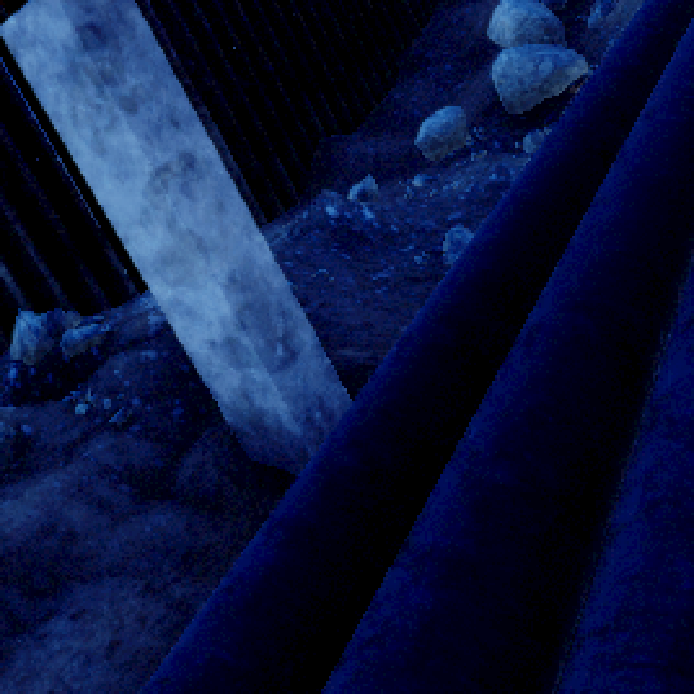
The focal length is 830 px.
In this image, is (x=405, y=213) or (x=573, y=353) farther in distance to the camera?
(x=405, y=213)

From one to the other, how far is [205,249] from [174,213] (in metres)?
0.31

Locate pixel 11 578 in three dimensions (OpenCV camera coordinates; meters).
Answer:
(-2.27, 1.56, 5.39)

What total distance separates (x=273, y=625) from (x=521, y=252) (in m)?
3.32

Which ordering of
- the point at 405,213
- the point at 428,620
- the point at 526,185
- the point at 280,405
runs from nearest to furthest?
1. the point at 428,620
2. the point at 280,405
3. the point at 526,185
4. the point at 405,213

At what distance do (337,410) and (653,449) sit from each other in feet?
9.58

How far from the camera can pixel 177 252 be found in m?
5.24

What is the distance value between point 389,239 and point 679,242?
14.9 feet

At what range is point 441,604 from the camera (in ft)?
10.0

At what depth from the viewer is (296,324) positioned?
5795mm

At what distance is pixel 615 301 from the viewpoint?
4.60 m

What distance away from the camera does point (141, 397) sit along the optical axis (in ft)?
22.8

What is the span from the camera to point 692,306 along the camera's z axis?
4.13 meters

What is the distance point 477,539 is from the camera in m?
3.30

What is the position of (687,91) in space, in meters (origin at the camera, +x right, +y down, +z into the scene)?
(2.59, -2.03, 6.98)

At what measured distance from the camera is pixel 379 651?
295 cm

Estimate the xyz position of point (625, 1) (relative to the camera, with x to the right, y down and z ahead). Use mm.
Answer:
(4310, -5568, 13934)

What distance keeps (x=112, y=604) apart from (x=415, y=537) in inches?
106

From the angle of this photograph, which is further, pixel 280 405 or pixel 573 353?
pixel 280 405

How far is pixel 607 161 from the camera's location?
287 inches

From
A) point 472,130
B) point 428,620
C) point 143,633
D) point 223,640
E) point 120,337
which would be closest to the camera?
point 428,620

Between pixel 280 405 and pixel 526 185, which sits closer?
pixel 280 405

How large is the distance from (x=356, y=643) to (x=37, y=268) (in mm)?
7385
